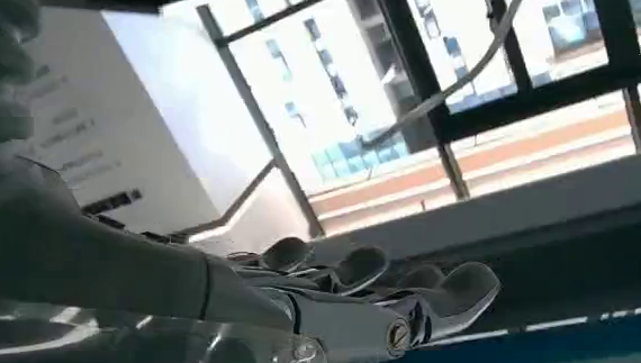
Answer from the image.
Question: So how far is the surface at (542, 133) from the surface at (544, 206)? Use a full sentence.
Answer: Measured in 3D, the distance from the surface at (542, 133) to the surface at (544, 206) is 2 feet.

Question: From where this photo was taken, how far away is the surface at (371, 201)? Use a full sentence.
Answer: In this image, the depth of the surface at (371, 201) is roughly 12 feet.

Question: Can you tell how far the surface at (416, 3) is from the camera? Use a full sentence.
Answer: The z-distance from the camera to the surface at (416, 3) is 10 feet.

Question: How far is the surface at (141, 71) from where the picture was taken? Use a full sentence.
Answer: In this image, the depth of the surface at (141, 71) is roughly 9 feet.

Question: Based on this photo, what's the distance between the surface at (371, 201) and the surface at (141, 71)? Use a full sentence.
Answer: Taking depth into account, the surface at (371, 201) and the surface at (141, 71) are 6 feet apart.

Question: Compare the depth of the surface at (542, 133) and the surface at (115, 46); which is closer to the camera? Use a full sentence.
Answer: In this photo, of the surface at (542, 133) and the surface at (115, 46), the one closer to the camera is the surface at (115, 46).

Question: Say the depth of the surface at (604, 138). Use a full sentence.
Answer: From the lens, the surface at (604, 138) is about 10 feet away.

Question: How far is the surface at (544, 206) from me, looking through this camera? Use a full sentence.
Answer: Measured from the camera, the surface at (544, 206) is 9 feet away.

